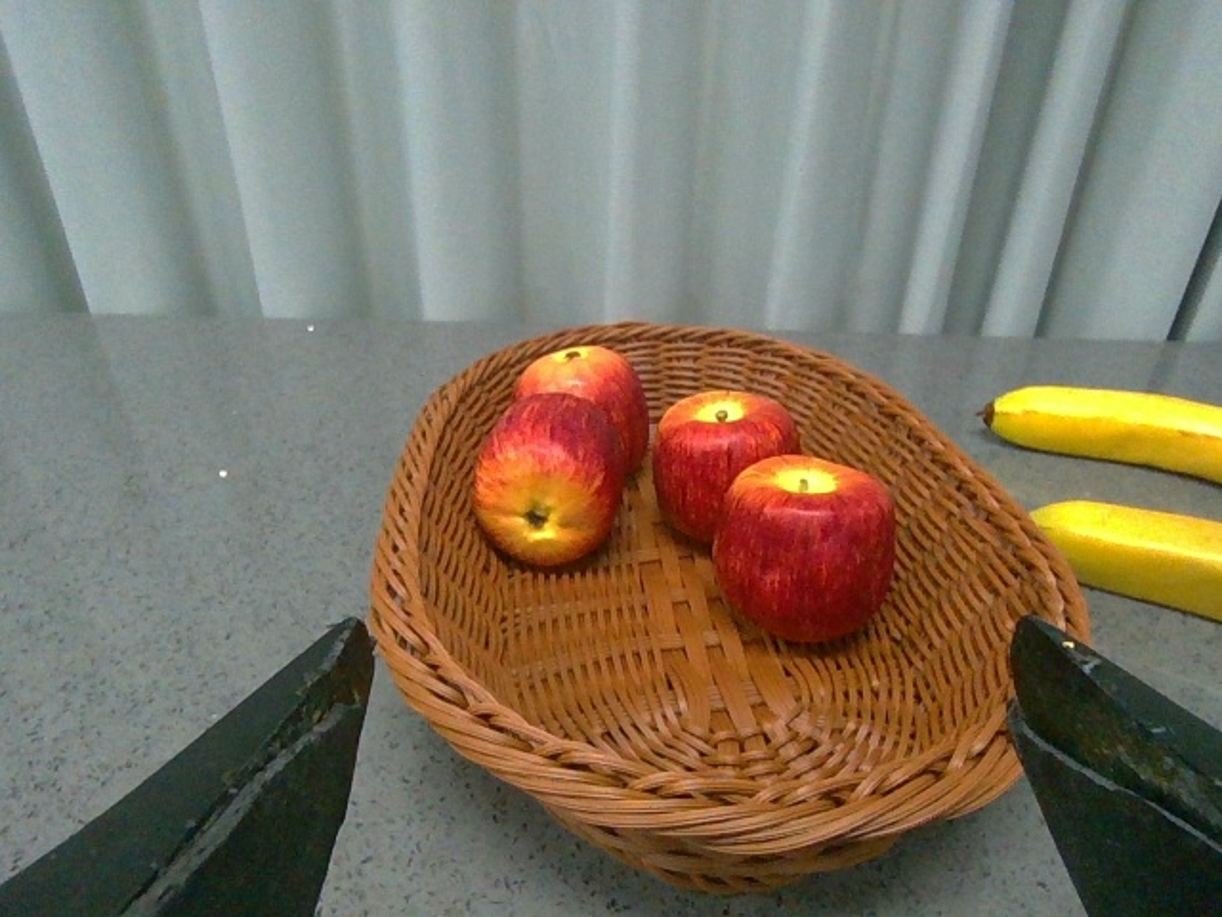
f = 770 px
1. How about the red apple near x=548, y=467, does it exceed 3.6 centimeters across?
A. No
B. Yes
B. Yes
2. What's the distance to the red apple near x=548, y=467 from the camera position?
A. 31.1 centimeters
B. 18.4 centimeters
A. 31.1 centimeters
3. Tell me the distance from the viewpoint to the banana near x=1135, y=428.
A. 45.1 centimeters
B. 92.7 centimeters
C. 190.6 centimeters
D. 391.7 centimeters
A. 45.1 centimeters
